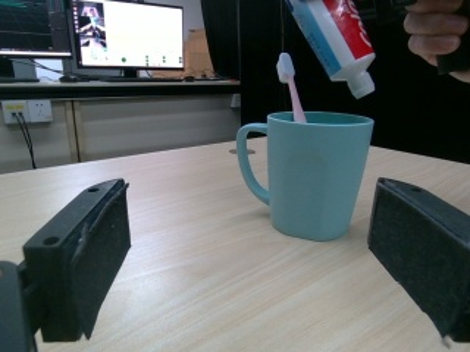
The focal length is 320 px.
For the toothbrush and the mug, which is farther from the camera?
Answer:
the toothbrush
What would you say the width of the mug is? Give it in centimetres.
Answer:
about 11.1 centimetres
